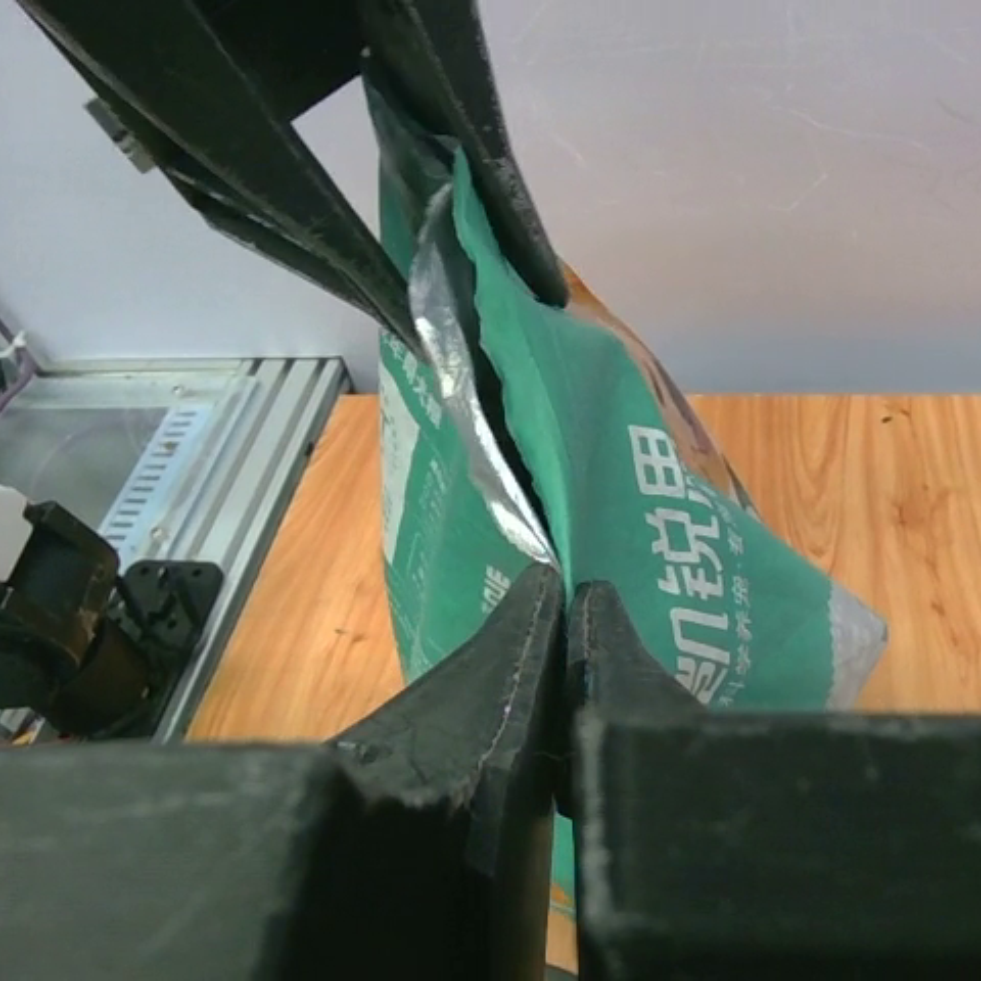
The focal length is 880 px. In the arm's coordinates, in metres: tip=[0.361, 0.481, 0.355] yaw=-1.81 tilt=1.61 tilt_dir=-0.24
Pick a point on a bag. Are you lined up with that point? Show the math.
Bag: pixel (556, 464)
Where the gripper would land if lowered straight down: below the picture
Gap right in the picture: about -0.002 m
Gap up in the picture: about 0.022 m
Picture right, in the arm's axes = (cos(yaw), sin(yaw)) = (cos(-1.81), sin(-1.81)) = (-0.237, -0.972)
Picture up, in the arm's axes = (-sin(yaw), cos(yaw)) = (0.972, -0.237)
Move = gap right * picture right + gap up * picture up = -0.002 * (-0.237, -0.972) + 0.022 * (0.972, -0.237) = (0.022, -0.003) m
Goal = tip + move = (0.361, 0.481) + (0.022, -0.003) = (0.383, 0.478) m
Distance to move = sqrt(0.022^2 + (-0.003)^2) = 0.022 m
Lined up (within 0.02 m)? 0.022 >= 0.02, so no
